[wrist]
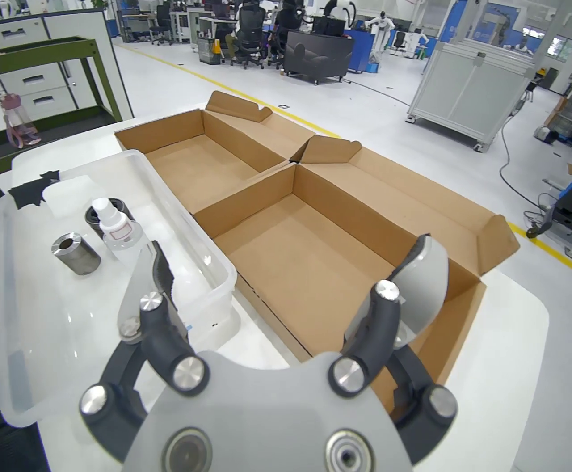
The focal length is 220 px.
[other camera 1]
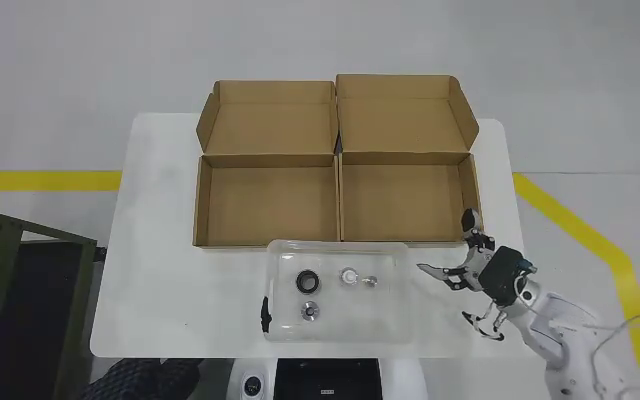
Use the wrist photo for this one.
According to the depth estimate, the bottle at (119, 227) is 219 millimeters from the camera.
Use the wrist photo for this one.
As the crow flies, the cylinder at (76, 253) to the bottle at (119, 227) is 122 millimeters.
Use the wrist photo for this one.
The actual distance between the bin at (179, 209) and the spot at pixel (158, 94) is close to 3007 millimeters.
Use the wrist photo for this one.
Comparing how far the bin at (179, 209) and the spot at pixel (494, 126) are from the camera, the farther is the spot at pixel (494, 126).
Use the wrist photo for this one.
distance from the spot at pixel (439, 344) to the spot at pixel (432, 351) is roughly 11 millimeters
